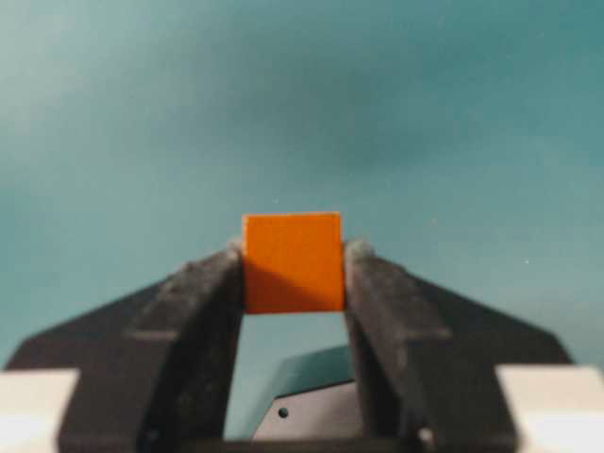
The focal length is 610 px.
**The point at [306, 109] — depth (inches)? Answer in JSON.**
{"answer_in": 12.5}

**which one is more distant the point at [96, 144] or the block located at [293, 263]
Answer in JSON.**
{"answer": "point at [96, 144]"}

**Looking at this photo, what's the depth of the point at [227, 220] (inches)? Answer in JSON.**
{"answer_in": 12.6}

**Could you estimate how far the point at [602, 247] is from the camera (inches)? Answer in JSON.**
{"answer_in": 11.5}

**Depth reading at the point at [215, 99] (inches)? Answer in JSON.**
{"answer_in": 12.8}

**Tell me if the point at [328, 139] is nearer to the camera than 5.7in. Answer in JSON.**
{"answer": false}

